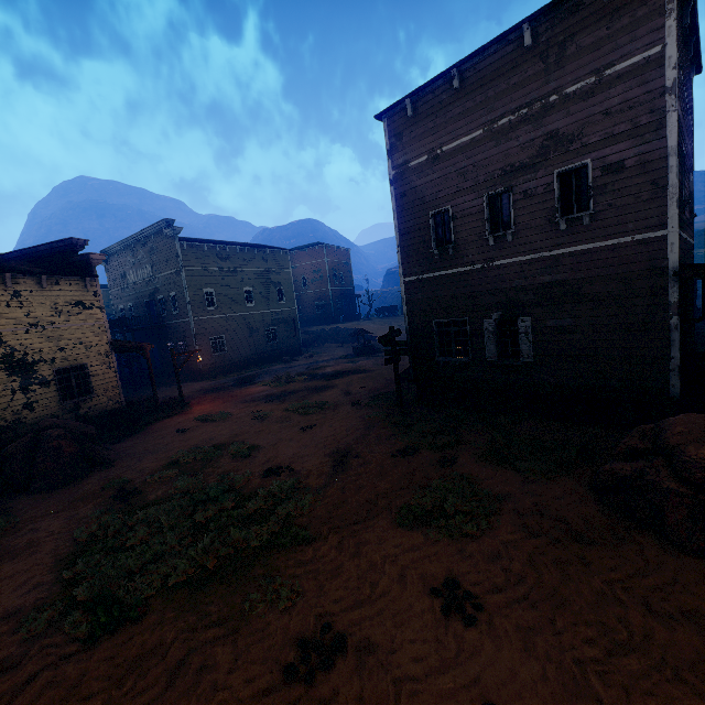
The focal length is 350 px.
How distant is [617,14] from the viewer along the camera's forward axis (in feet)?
27.0

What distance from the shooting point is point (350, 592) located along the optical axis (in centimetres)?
524

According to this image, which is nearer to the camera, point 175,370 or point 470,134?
point 470,134

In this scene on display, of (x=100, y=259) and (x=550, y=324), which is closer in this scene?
(x=550, y=324)

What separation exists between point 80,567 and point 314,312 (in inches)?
1796

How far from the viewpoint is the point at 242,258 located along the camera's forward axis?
32.4 meters

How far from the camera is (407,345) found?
1305 cm

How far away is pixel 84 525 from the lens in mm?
8211

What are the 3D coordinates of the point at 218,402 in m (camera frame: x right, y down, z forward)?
(-7.46, 2.79, 19.64)

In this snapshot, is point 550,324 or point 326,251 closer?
point 550,324

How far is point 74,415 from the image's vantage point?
14.7m

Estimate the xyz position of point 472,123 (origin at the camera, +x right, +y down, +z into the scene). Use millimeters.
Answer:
(3724, -7123, 10984)

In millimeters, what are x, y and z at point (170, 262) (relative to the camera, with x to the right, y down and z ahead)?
(-14764, -7271, 28547)

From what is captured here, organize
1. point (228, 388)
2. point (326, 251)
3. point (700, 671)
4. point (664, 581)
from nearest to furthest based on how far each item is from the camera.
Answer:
point (700, 671), point (664, 581), point (228, 388), point (326, 251)

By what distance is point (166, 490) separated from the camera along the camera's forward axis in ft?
31.6

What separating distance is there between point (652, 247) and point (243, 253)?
30.3 m

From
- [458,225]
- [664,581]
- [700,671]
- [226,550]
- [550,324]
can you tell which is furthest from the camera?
[458,225]

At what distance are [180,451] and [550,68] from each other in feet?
52.5

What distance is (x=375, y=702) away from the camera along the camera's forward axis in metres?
3.74

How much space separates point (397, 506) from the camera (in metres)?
7.25

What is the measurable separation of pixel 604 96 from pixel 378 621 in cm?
1213

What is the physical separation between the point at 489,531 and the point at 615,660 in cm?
236

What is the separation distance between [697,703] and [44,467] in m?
14.7
